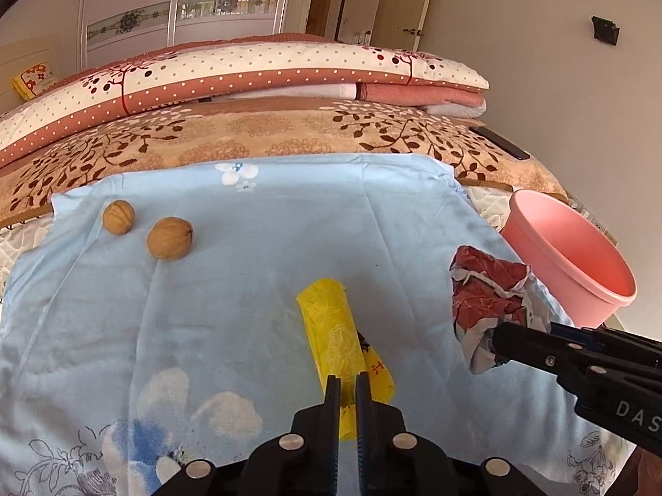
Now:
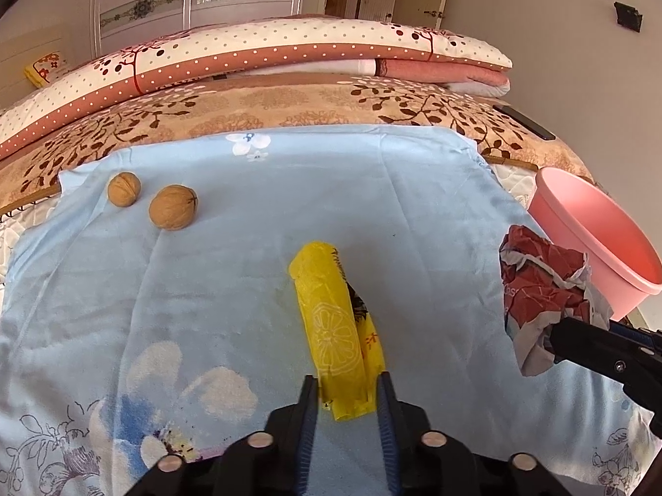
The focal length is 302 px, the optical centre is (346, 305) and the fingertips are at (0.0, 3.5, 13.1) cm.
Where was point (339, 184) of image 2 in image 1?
[325, 215]
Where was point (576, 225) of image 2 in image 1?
[545, 244]
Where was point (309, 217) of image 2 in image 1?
[298, 249]
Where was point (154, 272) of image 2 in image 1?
[155, 302]
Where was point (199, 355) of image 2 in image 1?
[205, 381]
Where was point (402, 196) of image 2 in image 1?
[383, 226]
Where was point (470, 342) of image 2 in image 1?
[449, 363]
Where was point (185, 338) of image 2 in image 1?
[191, 366]
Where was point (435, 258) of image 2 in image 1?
[416, 286]
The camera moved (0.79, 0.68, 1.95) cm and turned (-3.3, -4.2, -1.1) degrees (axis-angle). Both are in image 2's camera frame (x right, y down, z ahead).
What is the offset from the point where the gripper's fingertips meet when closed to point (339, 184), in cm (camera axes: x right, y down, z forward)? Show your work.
Match in image 1: (325, 215)
Lens distortion: too large to triangulate
Estimated depth ≈ 25.9 cm
Right of the camera ≈ -0.6 cm
Down from the camera ≈ -11.1 cm
Offset = (right, down, depth) − fingertips = (-0.6, -11.1, 25.9) − (0.0, 3.5, 13.1) = (-0.6, -14.6, 12.8) cm
Between the fingers? no
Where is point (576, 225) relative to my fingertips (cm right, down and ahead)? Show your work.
Match in image 1: (545, 244)
Lens distortion: too large to triangulate
Estimated depth ≈ 22.3 cm
Right of the camera ≈ 22.5 cm
Down from the camera ≈ -7.8 cm
Offset = (right, down, depth) − fingertips = (22.5, -7.8, 22.3) − (0.0, 3.5, 13.1) = (22.5, -11.3, 9.2) cm
Between the fingers? no
